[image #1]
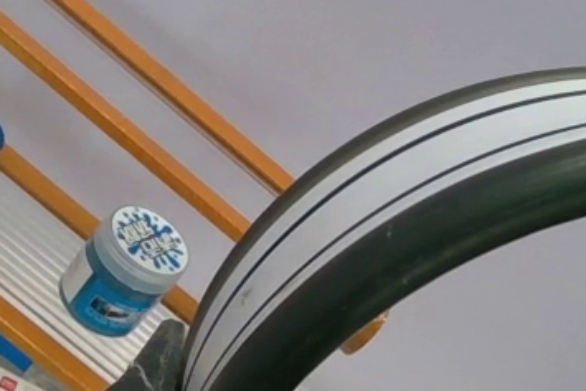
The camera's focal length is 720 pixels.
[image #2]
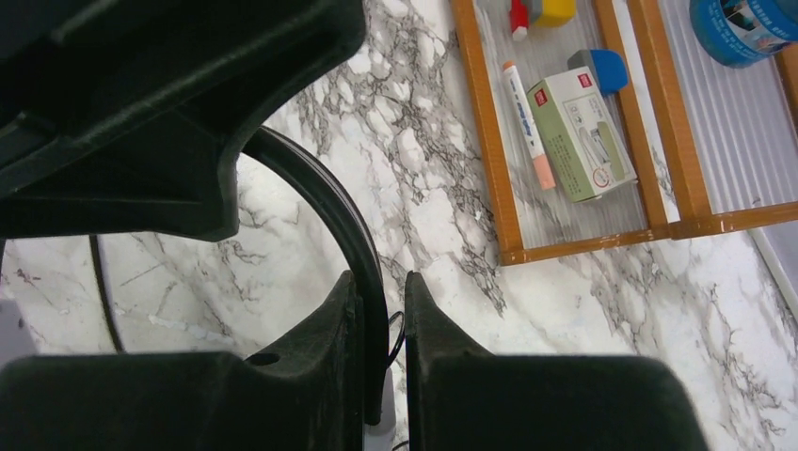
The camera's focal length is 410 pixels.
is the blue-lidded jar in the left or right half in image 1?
Left.
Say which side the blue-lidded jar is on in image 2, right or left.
Right.
